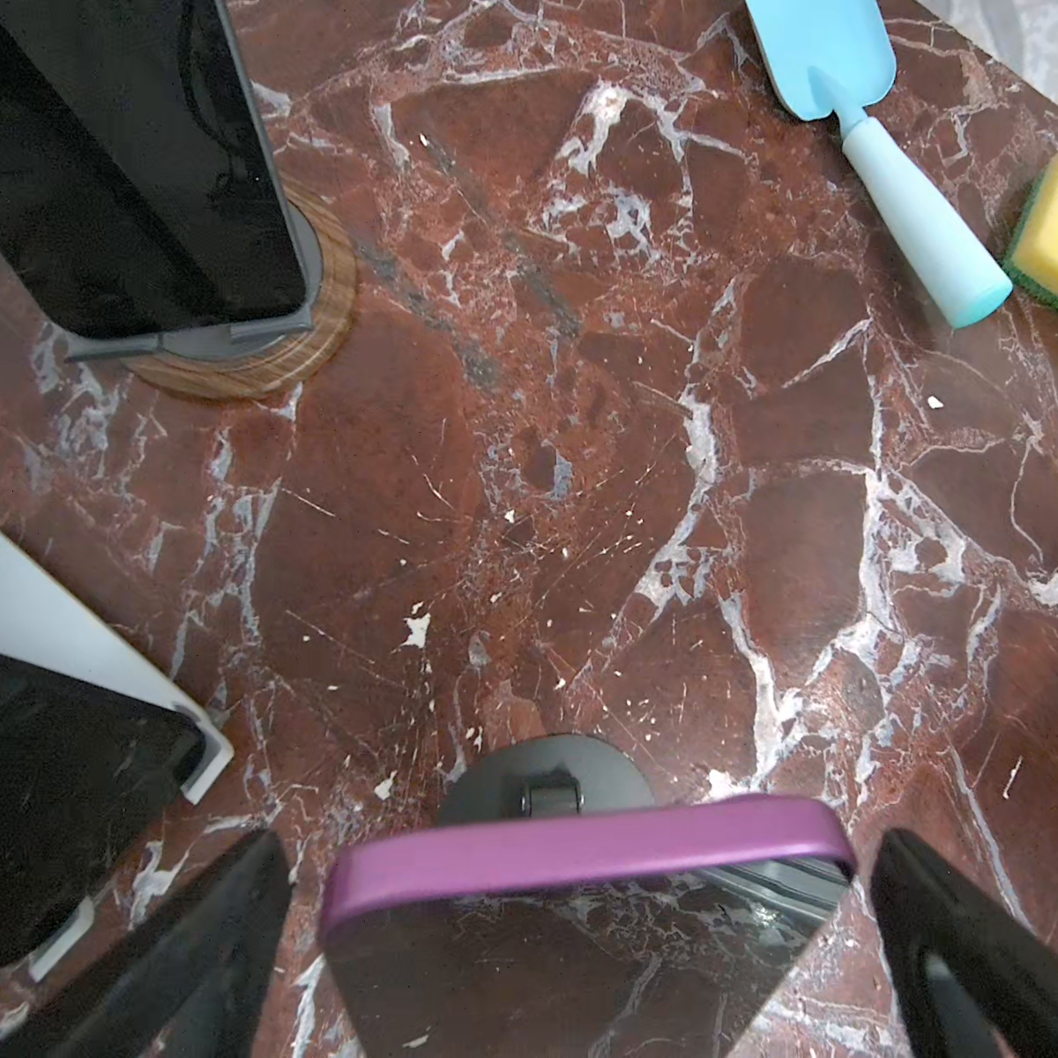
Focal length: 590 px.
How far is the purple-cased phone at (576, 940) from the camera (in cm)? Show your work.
Real span ≈ 6.8 cm
Opposite edges: (329, 966), (829, 915)
Span in the image = √((829 - 329)² + (966 - 915)²) = 503 px
Depth = focal length · real span / span in the image = 590 · 6.8 / 503 = 8.0 cm
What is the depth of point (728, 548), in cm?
24.0
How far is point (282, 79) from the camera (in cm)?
25.2
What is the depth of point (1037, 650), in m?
0.252
